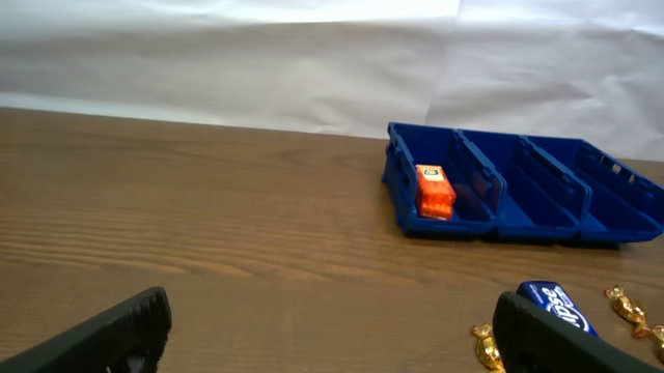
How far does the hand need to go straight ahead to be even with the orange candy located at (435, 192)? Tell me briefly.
About 29.6 cm.

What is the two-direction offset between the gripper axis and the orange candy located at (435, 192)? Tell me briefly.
It's 11.3 cm to the right and 11.1 cm down.

